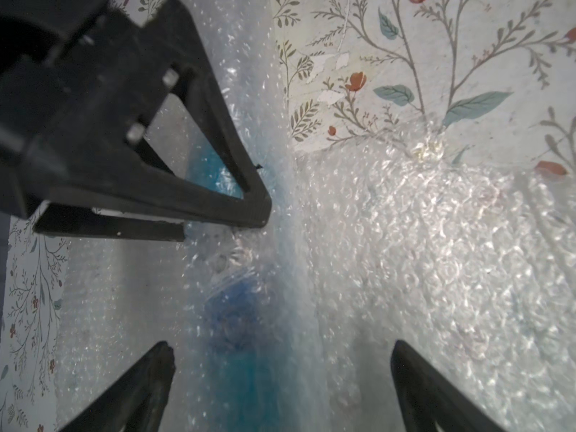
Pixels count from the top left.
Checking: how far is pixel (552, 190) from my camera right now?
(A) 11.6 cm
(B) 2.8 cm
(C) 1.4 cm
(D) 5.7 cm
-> (A) 11.6 cm
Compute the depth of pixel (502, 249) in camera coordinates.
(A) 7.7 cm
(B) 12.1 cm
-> (B) 12.1 cm
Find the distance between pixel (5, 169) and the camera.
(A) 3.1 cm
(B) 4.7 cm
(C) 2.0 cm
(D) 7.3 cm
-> (B) 4.7 cm
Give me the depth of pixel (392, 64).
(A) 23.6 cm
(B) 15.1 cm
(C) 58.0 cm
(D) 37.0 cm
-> (B) 15.1 cm
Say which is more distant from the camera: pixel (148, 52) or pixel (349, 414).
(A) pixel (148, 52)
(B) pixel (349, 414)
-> (B) pixel (349, 414)
